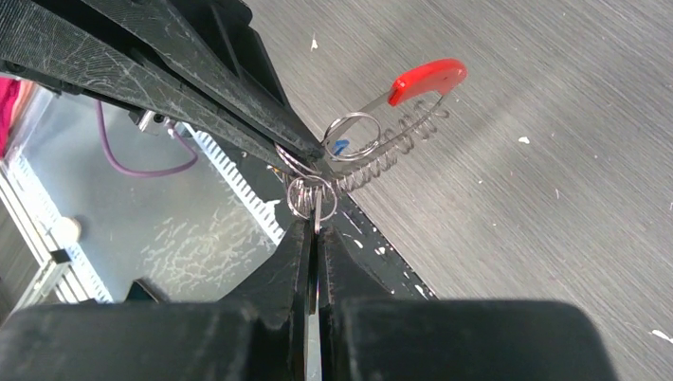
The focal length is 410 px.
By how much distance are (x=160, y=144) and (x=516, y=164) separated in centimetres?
51.4

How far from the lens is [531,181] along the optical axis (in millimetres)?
442

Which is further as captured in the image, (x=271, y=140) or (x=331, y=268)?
(x=271, y=140)

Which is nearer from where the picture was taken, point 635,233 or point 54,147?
point 635,233

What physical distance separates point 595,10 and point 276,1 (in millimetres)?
373

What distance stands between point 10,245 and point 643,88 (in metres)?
2.78

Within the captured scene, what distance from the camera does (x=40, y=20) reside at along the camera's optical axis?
4.73 inches

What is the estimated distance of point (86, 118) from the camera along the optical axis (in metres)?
0.71

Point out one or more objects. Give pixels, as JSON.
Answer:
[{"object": "keyring", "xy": [351, 134]}]

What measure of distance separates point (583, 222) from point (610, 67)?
15.5cm

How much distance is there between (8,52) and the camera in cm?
12.1

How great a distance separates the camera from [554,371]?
0.104ft

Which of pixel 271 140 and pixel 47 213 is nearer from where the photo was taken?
pixel 271 140

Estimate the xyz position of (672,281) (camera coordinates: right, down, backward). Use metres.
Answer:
(0.321, 0.087, -0.401)

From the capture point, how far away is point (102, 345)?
32 mm

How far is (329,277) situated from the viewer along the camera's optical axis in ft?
0.30

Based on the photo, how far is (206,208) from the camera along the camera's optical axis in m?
0.61

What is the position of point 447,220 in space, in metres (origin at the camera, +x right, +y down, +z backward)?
(0.128, 0.034, -0.479)
